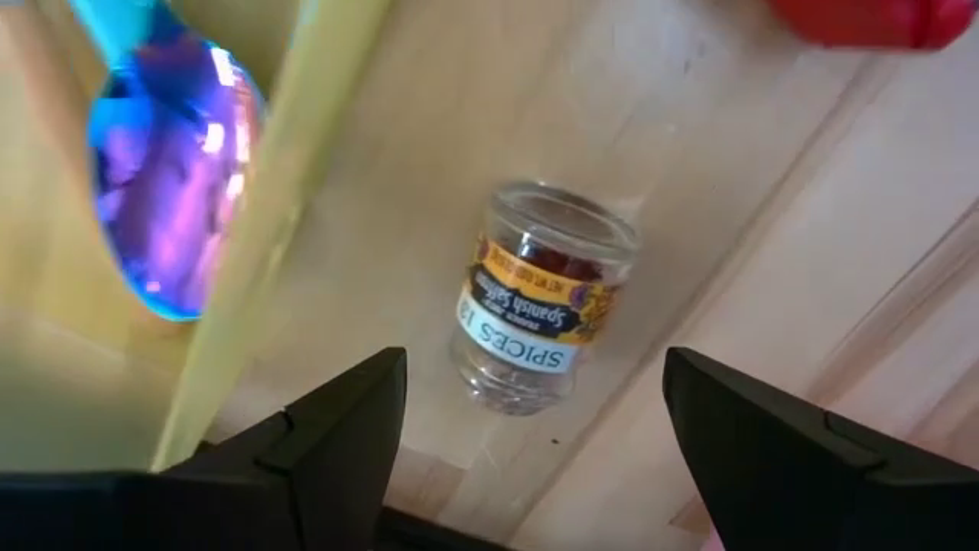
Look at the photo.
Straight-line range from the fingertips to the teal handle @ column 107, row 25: 5 inches.
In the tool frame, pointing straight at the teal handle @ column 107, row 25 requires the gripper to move up.
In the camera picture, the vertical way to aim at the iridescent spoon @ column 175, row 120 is up.
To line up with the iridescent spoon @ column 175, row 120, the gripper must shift left.
